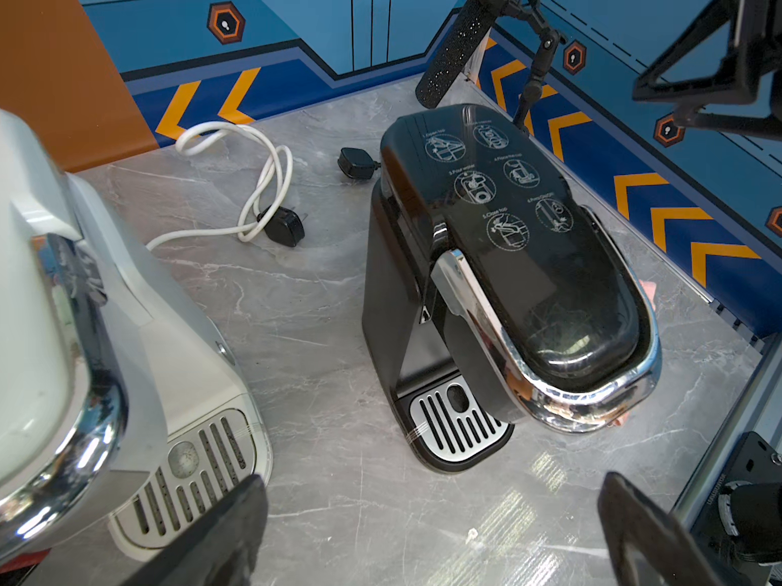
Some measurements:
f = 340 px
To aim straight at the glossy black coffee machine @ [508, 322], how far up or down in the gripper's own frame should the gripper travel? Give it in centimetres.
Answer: 0.9 centimeters up
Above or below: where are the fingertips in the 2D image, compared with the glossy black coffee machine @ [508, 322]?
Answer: Below
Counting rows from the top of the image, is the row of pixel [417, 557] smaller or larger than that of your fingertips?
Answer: Larger
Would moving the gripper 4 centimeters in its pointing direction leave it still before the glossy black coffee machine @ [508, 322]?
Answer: Yes
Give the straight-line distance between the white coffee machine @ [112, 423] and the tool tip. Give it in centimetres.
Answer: 11.3 centimeters
